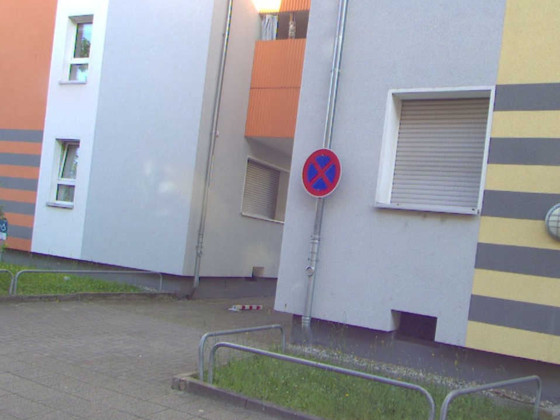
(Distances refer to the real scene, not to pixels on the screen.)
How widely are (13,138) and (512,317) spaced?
42.8 ft

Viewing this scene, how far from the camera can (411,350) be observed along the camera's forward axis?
6606 millimetres

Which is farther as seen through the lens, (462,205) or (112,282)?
(112,282)

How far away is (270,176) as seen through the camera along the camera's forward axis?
15274 mm

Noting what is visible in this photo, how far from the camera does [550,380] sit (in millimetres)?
5687

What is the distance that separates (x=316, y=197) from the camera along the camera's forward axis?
7167mm

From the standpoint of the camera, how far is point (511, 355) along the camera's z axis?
579 cm

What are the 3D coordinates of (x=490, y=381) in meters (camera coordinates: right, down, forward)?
(2.32, 1.81, 6.05)

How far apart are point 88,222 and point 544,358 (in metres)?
10.6

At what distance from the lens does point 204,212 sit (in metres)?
12.3

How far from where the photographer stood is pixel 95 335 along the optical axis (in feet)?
24.9

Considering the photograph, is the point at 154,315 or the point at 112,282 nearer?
the point at 154,315

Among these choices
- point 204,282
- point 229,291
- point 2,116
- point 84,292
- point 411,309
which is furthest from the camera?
point 2,116

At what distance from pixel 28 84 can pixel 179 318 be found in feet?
26.8

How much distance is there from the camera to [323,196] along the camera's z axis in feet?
23.4

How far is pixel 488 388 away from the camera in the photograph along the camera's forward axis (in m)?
5.94

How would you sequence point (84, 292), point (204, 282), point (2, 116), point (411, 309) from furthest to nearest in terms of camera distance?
point (2, 116) > point (204, 282) > point (84, 292) > point (411, 309)

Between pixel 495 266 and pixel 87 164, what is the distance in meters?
10.2

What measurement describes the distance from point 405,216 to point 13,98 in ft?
39.3

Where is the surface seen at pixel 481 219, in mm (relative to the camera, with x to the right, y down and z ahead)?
(2215, 94, 6163)

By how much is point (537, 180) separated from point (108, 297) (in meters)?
7.88

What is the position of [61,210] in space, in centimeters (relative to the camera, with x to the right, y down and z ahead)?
(-506, 5, 1392)

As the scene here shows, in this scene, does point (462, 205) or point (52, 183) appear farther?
point (52, 183)
